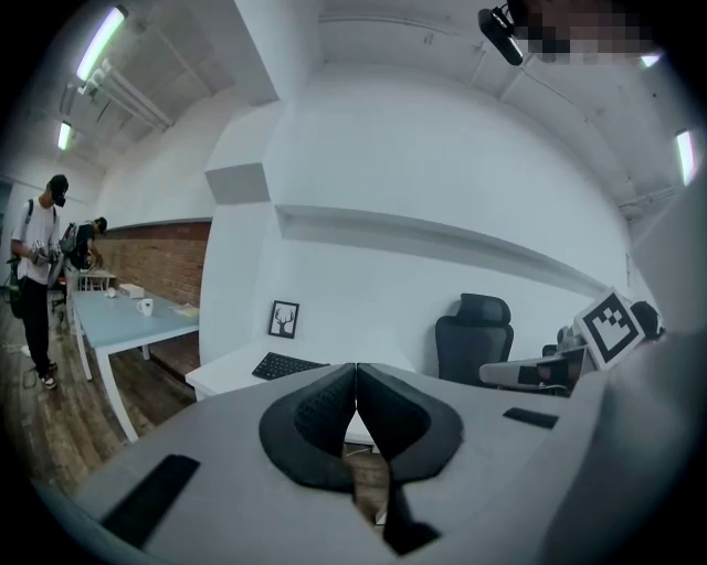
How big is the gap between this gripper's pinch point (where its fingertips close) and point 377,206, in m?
0.80

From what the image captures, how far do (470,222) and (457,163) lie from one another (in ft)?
1.26

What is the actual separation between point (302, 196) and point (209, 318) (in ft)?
2.80

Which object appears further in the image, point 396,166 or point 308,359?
point 396,166

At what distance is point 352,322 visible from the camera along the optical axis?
0.92 meters

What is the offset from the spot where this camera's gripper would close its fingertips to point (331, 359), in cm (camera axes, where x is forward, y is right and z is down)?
(61.0, -11.2, 30.2)

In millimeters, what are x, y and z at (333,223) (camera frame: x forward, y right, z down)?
(949, -128, -345)

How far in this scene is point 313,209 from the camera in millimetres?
833

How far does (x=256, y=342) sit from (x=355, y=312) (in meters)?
0.54

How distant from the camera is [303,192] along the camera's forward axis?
2.613ft

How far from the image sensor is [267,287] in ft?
2.83

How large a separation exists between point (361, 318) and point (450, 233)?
0.71m

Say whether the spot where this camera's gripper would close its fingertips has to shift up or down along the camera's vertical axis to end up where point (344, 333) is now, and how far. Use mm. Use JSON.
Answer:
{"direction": "down", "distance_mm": 243}

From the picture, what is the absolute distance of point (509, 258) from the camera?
90.7 centimetres

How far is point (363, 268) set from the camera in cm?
93.5

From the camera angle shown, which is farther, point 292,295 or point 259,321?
point 292,295

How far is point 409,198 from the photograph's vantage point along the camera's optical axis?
77.7 cm

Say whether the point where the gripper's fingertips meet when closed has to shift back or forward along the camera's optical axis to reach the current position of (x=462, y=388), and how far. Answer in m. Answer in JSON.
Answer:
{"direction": "back", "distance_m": 0.047}

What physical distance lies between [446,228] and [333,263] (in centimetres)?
66.5

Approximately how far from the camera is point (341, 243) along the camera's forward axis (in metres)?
0.94

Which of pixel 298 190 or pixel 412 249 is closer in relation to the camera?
pixel 298 190

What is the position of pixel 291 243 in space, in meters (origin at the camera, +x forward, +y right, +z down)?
(0.953, -0.382, -0.232)

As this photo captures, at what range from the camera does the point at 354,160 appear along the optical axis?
2.599 ft

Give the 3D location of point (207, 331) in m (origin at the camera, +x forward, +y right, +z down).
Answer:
(0.757, -0.851, 0.288)

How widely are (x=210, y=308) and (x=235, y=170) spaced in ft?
2.47
